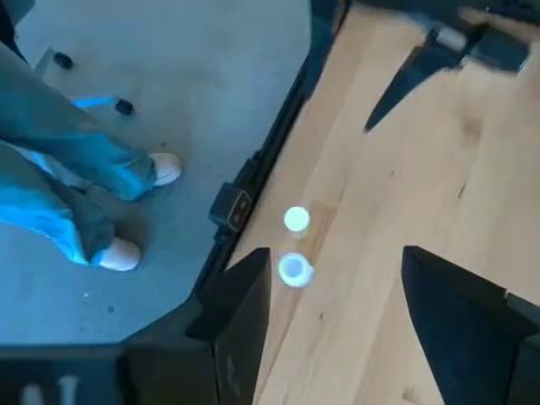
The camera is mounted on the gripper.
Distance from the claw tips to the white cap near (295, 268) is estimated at 275 mm.
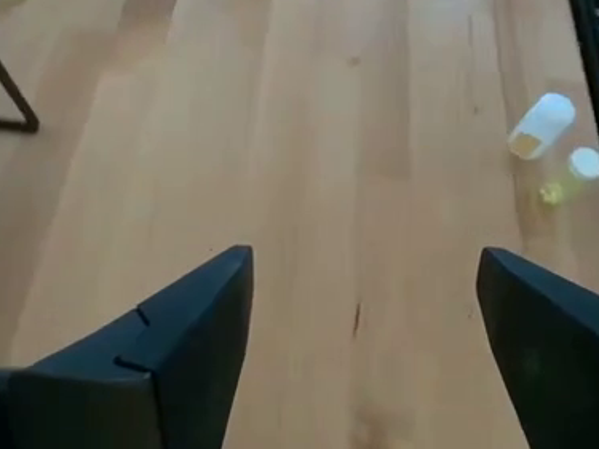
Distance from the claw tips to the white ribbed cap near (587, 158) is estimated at 361 mm.
